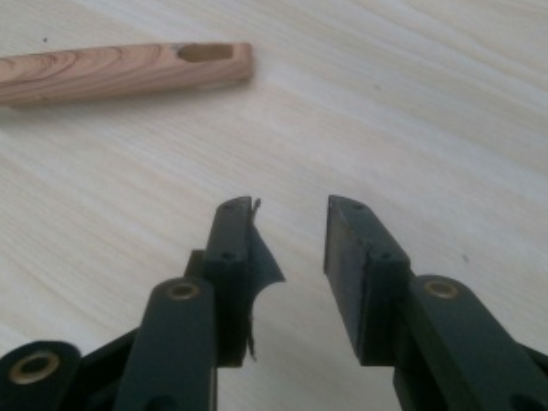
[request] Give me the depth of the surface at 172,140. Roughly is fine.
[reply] 16 cm.
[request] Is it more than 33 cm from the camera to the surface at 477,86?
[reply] No.
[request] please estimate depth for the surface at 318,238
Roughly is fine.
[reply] 15 cm.
